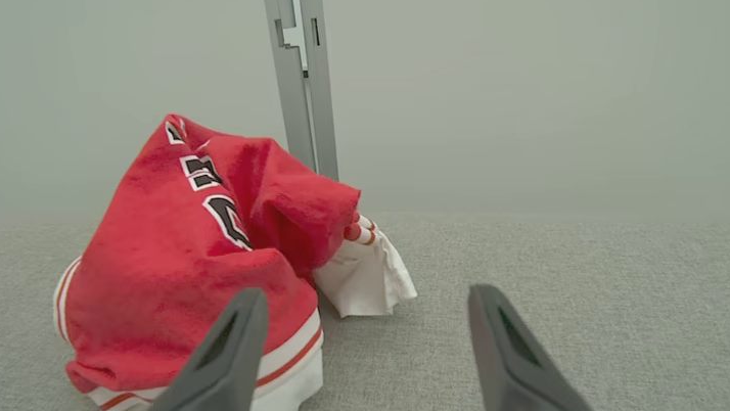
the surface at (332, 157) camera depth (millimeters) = 781
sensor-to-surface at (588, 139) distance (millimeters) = 719
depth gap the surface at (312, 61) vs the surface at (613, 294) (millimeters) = 415
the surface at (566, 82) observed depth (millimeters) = 692
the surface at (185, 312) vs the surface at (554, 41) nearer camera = surface at (185, 312)
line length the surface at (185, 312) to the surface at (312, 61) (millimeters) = 582
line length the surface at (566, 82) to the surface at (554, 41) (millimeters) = 56
